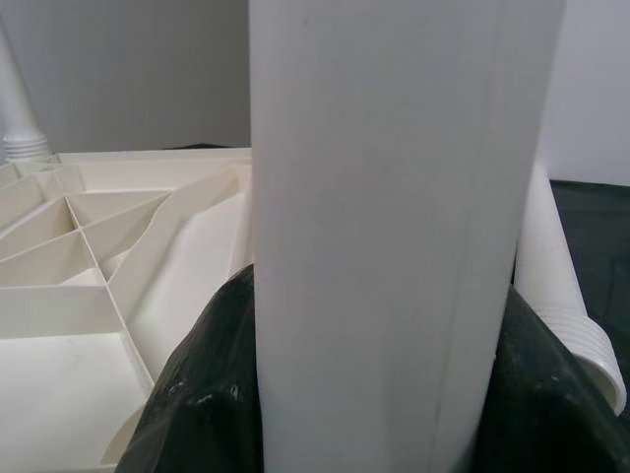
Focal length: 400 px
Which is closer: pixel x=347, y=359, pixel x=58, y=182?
pixel x=347, y=359
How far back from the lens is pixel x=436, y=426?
2.3 inches
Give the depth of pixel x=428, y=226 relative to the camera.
2.1 inches
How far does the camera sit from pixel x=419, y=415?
2.2 inches
